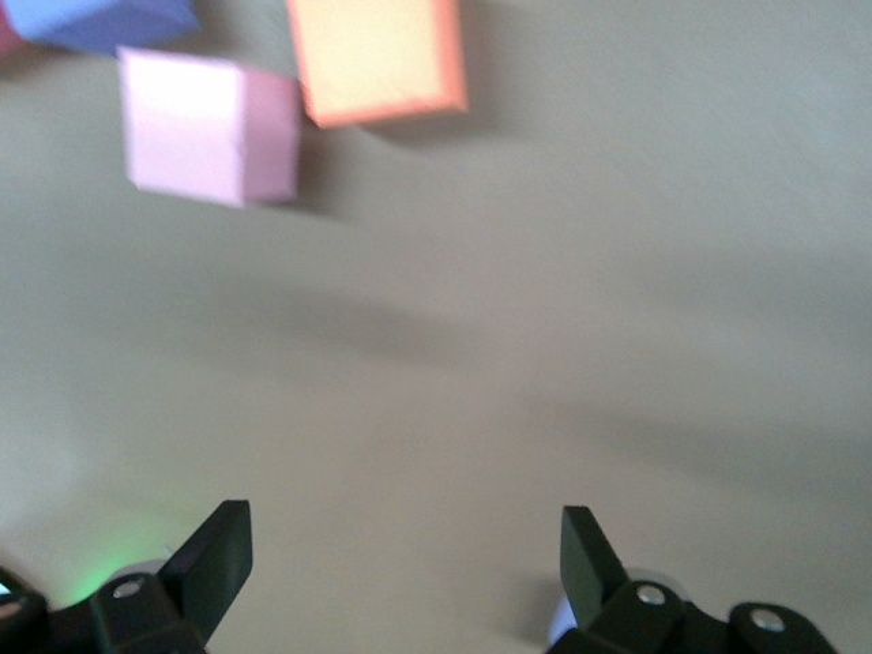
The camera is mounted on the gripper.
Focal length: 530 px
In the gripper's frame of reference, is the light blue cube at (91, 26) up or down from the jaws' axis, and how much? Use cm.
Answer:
20.3 cm up.
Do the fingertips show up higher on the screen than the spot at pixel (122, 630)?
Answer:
Yes.
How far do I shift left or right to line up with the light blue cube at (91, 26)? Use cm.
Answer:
16.0 cm to the left.
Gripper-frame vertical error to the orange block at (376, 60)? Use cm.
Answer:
17.1 cm up.
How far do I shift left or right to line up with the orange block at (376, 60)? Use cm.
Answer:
1.6 cm to the left.
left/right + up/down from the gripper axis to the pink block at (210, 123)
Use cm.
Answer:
9.6 cm to the left, 15.2 cm up.
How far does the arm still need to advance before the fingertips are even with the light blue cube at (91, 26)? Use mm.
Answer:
110 mm.
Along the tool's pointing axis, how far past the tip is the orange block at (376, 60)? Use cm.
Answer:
7.1 cm.
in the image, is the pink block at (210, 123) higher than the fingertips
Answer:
Yes.
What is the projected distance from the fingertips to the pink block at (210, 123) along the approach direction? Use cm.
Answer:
9.2 cm.
